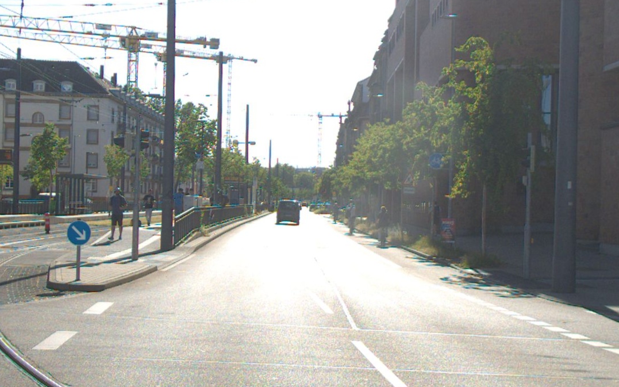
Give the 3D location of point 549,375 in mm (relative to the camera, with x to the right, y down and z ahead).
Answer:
(2407, 1739, 9462)

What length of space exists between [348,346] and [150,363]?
8.81ft

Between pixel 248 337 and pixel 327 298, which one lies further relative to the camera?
pixel 327 298

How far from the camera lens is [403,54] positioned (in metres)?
75.4

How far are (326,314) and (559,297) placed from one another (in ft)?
23.0

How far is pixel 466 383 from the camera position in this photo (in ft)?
28.8

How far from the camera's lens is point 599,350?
11663 mm

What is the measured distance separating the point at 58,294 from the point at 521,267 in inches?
696

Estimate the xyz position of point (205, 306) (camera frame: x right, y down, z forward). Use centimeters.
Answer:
(-169, 174, 1497)

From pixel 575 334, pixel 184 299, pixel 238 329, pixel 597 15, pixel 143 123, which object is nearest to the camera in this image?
pixel 238 329

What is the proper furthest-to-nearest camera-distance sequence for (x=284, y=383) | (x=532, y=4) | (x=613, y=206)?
(x=532, y=4), (x=613, y=206), (x=284, y=383)

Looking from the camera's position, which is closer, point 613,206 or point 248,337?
point 248,337

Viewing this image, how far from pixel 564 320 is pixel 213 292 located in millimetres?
6298

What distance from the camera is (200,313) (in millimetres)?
13977

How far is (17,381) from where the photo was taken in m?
8.16

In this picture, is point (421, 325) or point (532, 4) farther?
point (532, 4)

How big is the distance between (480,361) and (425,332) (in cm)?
246

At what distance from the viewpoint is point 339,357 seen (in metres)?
10.1

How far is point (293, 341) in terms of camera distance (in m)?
11.2

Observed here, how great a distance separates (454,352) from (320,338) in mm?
1689

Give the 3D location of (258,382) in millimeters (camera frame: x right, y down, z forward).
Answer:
(-472, 1642, 8468)

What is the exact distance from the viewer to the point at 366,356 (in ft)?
33.7

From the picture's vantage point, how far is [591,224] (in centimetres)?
3719
